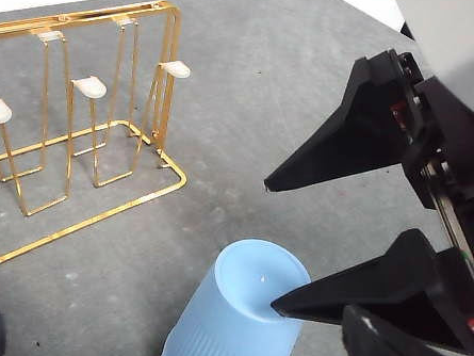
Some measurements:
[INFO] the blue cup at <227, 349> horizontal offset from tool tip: Right: 2.9 centimetres
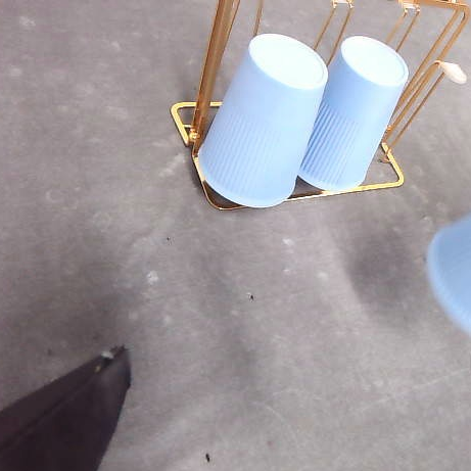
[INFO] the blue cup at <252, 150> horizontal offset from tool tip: Left: 3.8 centimetres
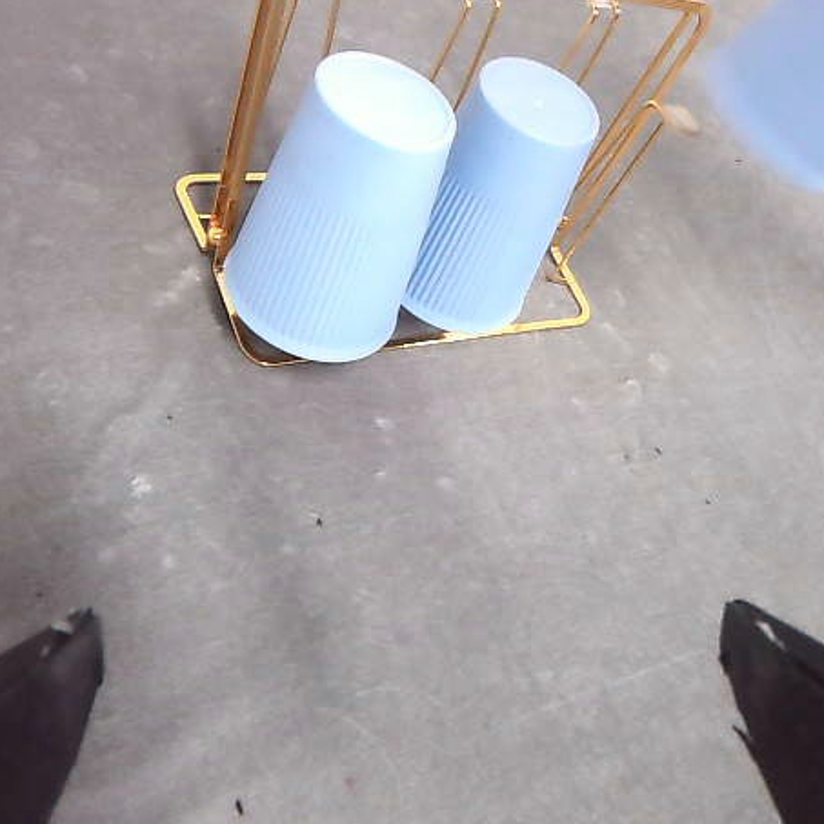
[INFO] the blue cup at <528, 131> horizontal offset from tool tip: Right: 4.5 centimetres
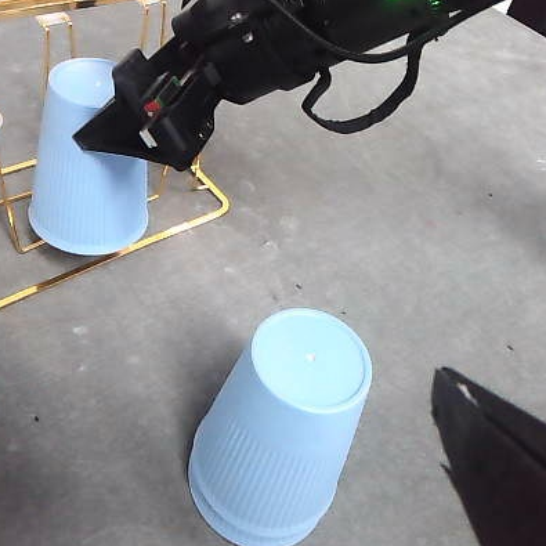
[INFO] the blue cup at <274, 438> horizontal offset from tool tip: Right: 2.6 centimetres
